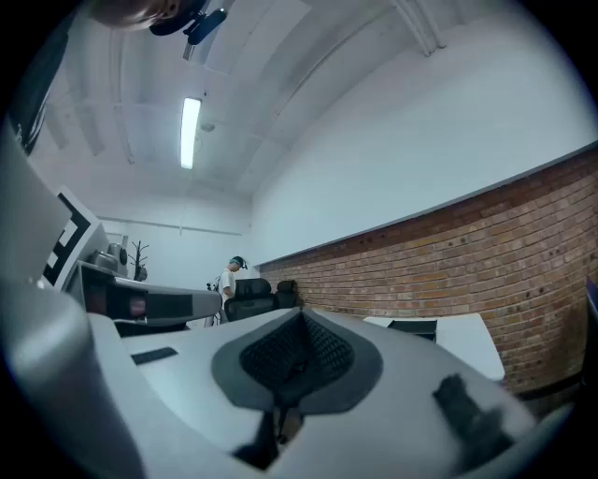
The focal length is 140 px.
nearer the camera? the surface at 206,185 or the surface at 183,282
the surface at 183,282

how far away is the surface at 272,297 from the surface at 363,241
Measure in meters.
0.96m

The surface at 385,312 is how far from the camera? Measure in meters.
0.91m

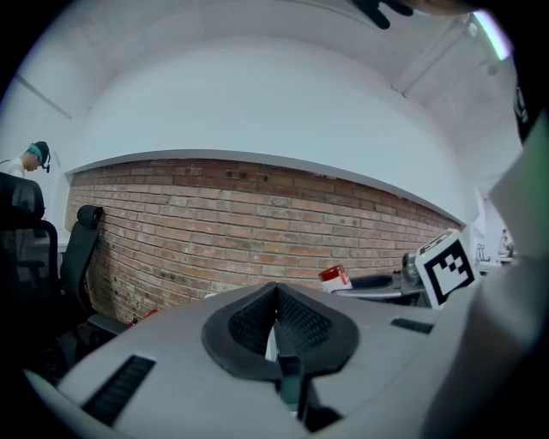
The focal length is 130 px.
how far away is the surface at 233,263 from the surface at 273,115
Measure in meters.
0.76m

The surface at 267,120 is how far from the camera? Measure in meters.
0.53m

